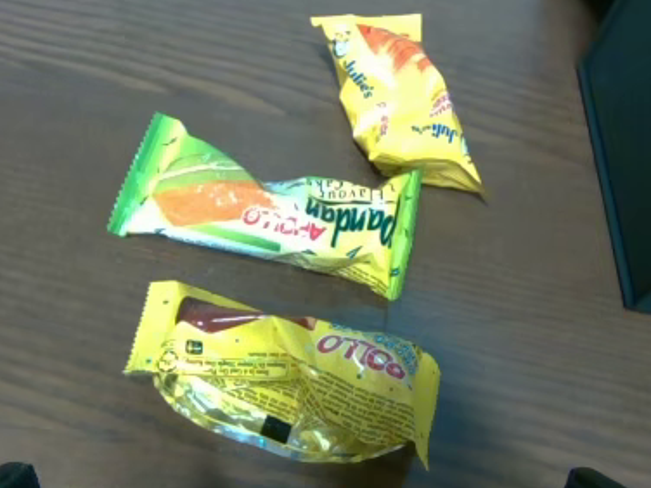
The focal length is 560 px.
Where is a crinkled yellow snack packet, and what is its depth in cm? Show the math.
Position in the image: (397, 101)
Edges: (350, 122), (446, 87)
Size in the image = √((446 - 350)² + (122 - 87)²) = 102 px
Physical size ≈ 4.7 cm
Depth = focal length · physical size / size in the image = 560 · 4.7 / 102 = 25.8 cm
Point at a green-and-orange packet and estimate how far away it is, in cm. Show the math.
Position in the image: (328, 225)
Edges: (130, 170), (413, 237)
Size in the image = √((413 - 130)² + (237 - 170)²) = 291 px
Physical size ≈ 12.0 cm
Depth = focal length · physical size / size in the image = 560 · 12.0 / 291 = 23.1 cm
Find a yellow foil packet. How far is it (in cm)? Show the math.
Position in the image: (309, 386)
Edges: (134, 345), (432, 418)
Size in the image = √((432 - 134)² + (418 - 345)²) = 307 px
Physical size ≈ 10.3 cm
Depth = focal length · physical size / size in the image = 560 · 10.3 / 307 = 18.8 cm
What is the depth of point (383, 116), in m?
0.26
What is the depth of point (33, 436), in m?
0.19
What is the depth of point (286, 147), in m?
0.28
